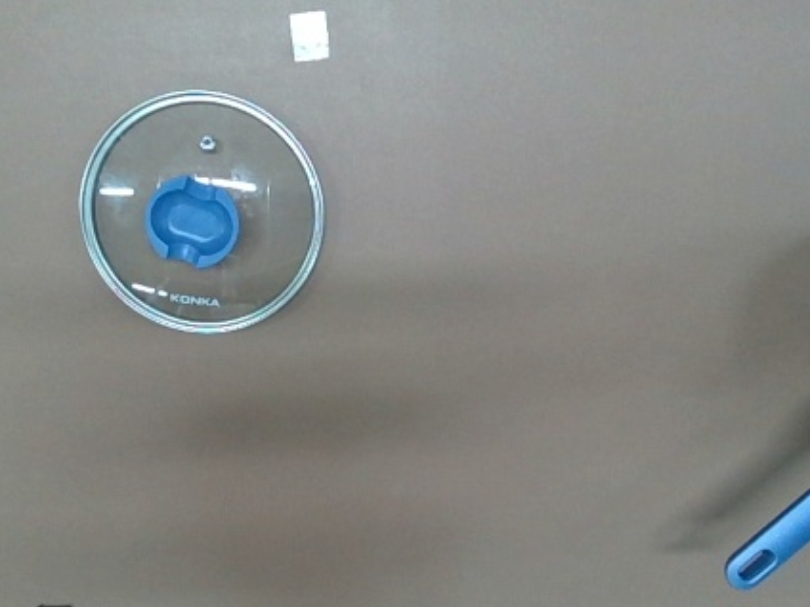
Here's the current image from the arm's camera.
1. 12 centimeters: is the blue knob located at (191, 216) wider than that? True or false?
false
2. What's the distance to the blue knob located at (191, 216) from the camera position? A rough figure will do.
Around 50 centimeters.
